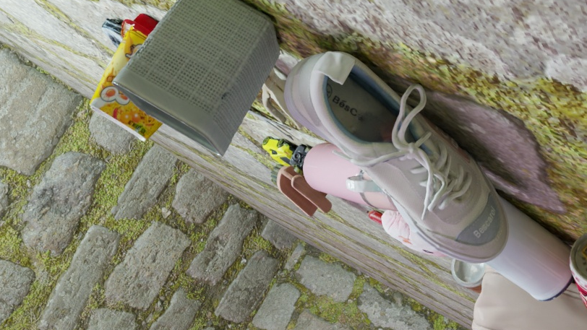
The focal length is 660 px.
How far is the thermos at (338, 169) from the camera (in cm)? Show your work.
Edges: (318, 143), (392, 210)
Real size parallel to the image plane ≈ 11.5 cm
Size in pixels = sqrt((392 - 318)^2 + (210 - 143)^2) = 100 px
Depth = focal length * real size / size in pixels = 660 * 11.5 / 100 = 75.9 cm
